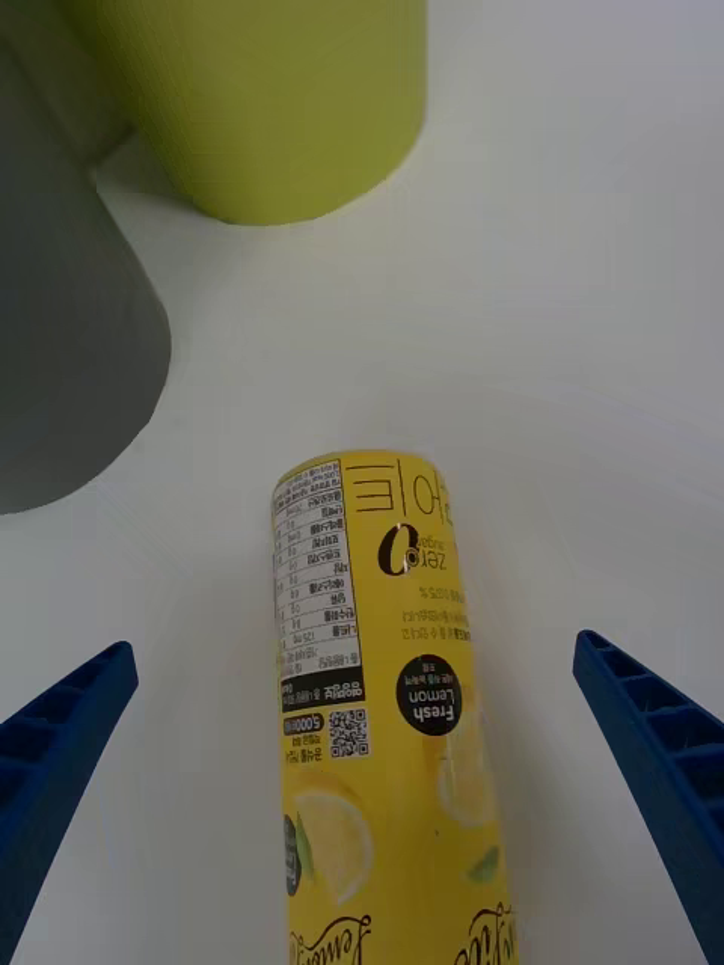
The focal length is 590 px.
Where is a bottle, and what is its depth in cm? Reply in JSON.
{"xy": [385, 694], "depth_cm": 16.2}
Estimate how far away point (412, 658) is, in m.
0.167
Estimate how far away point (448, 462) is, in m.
0.245
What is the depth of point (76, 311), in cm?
22.5
